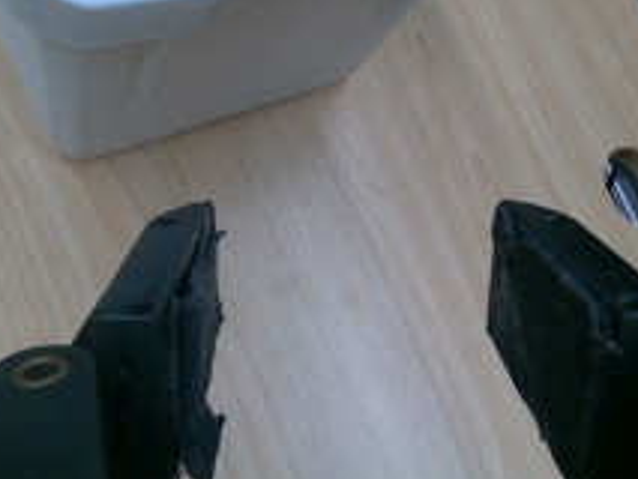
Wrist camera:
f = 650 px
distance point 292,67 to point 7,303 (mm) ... 146
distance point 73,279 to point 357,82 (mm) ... 170
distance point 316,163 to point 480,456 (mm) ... 155
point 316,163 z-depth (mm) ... 312
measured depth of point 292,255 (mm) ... 295
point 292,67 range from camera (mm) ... 264
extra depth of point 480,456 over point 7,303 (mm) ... 55
